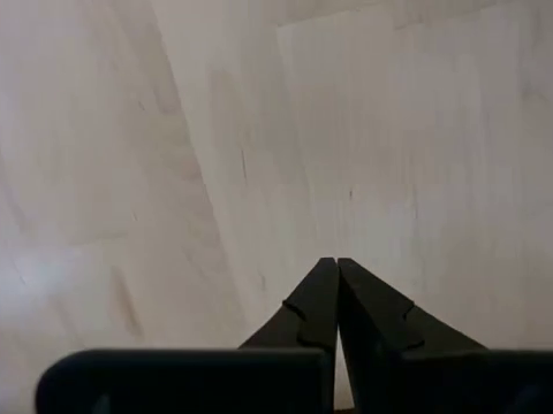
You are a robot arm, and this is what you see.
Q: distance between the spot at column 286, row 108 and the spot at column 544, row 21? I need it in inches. 4.1 inches.
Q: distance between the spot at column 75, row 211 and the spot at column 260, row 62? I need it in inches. 4.8 inches.
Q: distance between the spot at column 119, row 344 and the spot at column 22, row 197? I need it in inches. 3.9 inches.
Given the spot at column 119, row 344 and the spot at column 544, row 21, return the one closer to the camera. The spot at column 544, row 21.
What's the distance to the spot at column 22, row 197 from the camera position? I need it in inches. 7.8 inches.
